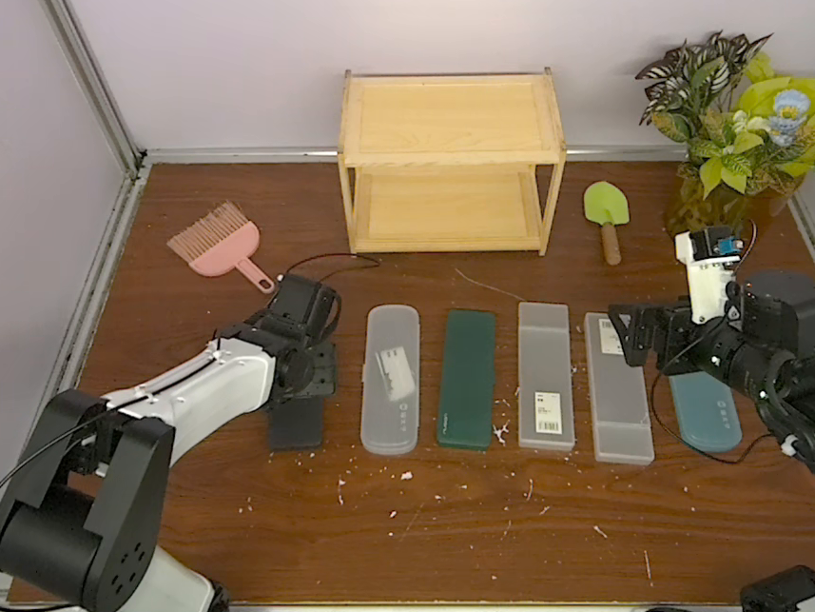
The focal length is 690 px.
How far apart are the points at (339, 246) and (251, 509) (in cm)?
39.7
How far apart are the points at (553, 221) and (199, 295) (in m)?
0.55
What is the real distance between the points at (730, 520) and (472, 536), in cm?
31.9
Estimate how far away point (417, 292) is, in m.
1.05
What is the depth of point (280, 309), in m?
0.75
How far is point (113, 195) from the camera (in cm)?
124.3
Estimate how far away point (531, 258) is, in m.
1.09
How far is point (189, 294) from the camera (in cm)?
107.0
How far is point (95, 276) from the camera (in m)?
1.14
